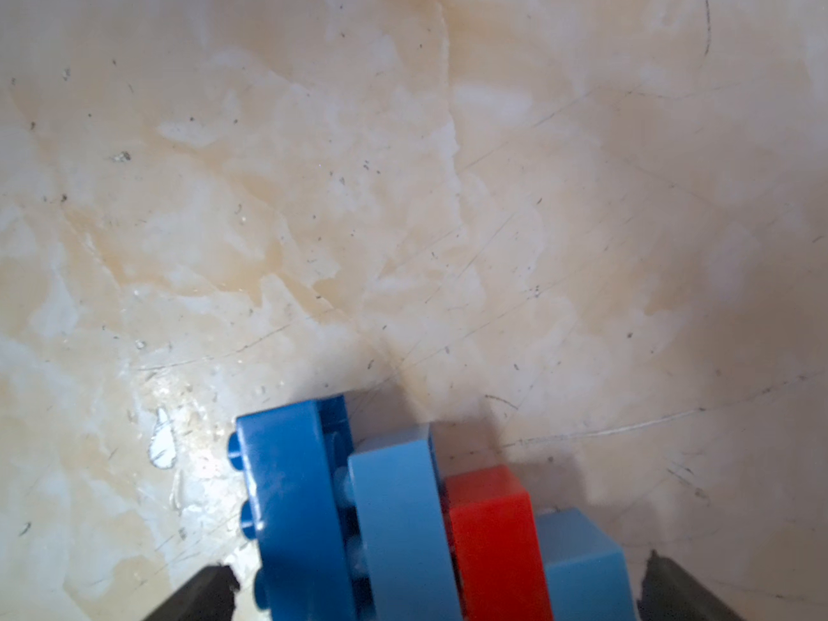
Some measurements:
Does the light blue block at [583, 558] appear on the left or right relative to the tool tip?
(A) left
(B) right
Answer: B
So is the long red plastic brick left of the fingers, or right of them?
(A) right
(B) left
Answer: A
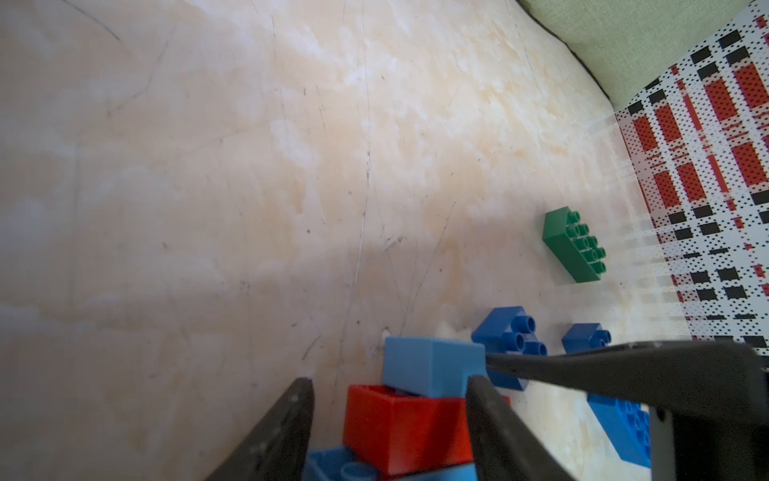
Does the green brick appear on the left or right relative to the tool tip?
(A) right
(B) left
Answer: A
